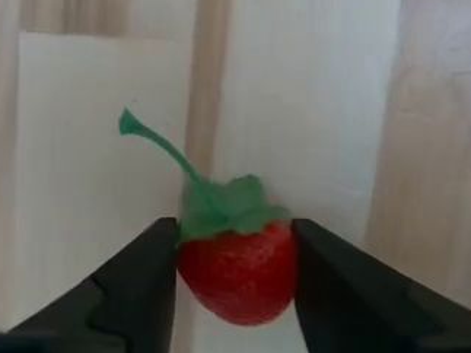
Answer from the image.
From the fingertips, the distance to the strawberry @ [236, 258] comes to 1.0 centimeters.
